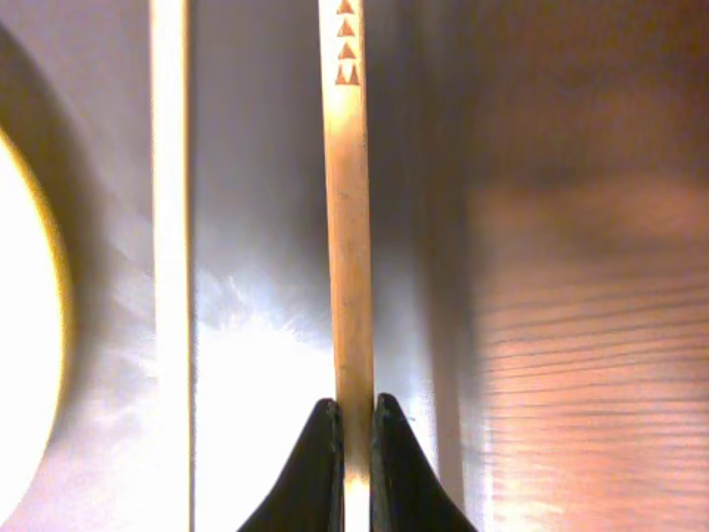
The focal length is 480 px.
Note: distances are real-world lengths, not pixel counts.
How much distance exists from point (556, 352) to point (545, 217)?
42 millimetres

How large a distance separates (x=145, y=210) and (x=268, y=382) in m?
0.065

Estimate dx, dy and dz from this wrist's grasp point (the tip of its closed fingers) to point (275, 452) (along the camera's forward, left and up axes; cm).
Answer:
(5.8, 2.4, -2.5)

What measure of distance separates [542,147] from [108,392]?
15.5 cm

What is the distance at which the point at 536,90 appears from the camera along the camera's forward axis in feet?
0.457

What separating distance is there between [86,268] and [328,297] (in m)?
0.076

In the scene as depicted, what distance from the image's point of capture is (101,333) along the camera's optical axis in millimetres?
150

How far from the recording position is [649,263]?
0.144 metres

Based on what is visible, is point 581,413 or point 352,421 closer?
point 352,421

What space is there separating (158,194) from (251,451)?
8.6cm

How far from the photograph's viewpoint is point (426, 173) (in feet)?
0.462

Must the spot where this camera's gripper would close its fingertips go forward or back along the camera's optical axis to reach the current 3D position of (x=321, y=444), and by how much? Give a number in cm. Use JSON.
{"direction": "back", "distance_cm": 2.1}

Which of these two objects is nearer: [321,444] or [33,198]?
[321,444]

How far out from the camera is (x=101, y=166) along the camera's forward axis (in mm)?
144

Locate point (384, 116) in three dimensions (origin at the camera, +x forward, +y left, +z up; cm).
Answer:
(13.9, -0.9, 4.4)

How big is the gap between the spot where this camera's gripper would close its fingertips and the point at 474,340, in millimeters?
66

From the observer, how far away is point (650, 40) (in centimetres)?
13.7

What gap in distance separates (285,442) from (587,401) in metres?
0.095

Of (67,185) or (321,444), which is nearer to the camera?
(321,444)

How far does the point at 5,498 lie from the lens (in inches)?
5.77

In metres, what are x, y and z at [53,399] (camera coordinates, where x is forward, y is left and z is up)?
(0.144, 0.092, -0.041)

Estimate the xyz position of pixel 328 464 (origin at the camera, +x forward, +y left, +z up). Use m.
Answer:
(0.077, 0.004, -0.032)

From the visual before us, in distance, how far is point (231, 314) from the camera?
148mm

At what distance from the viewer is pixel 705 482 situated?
152 mm

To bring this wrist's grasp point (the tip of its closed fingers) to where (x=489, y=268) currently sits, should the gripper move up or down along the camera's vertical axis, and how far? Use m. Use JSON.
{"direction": "up", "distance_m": 0.034}
